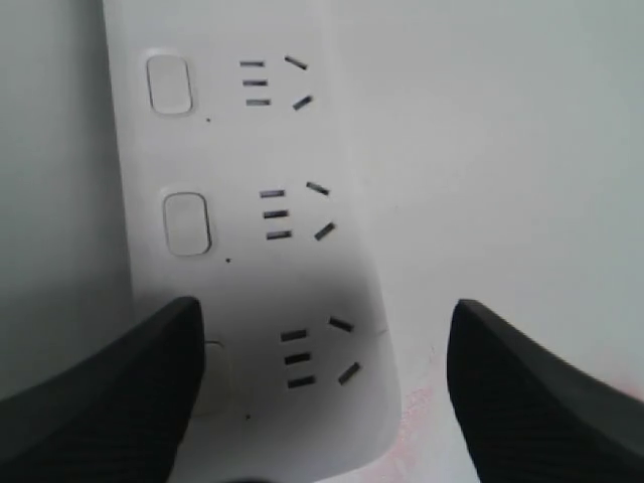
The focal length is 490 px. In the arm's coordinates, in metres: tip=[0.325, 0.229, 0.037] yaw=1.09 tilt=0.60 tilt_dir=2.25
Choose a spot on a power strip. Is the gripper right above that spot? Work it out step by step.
Power strip: pixel (237, 186)
Where the gripper would land: (306, 352)
Gap right in the image ≈ -0.021 m
Gap up in the image ≈ 0.047 m
Image right, in the arm's axes = (cos(yaw), sin(yaw)) = (cos(1.09), sin(1.09)) = (0.462, 0.887)
Image up, in the arm's axes = (-sin(yaw), cos(yaw)) = (-0.887, 0.462)
Move = gap right × image right + gap up × image up = -0.021 × (0.462, 0.887) + 0.047 × (-0.887, 0.462) = (-0.051, 0.003) m
Goal = tip + move = (0.325, 0.229) + (-0.051, 0.003) = (0.274, 0.232) m
Length of the move = √((-0.051)² + 0.003²) = 0.051 m
Lined up (within 0.02 m)? 0.051 ≥ 0.02, so no
